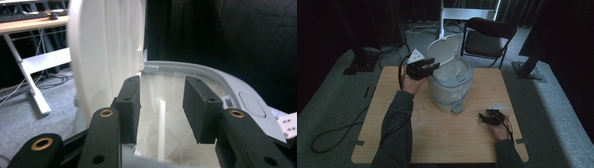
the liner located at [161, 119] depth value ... 0.3 m
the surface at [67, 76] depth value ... 1.8 m
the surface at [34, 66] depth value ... 1.4 m
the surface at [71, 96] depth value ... 1.5 m
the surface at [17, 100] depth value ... 1.5 m
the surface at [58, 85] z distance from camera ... 1.7 m
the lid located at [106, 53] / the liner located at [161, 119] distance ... 0.2 m
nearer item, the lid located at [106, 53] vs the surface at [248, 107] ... the lid located at [106, 53]
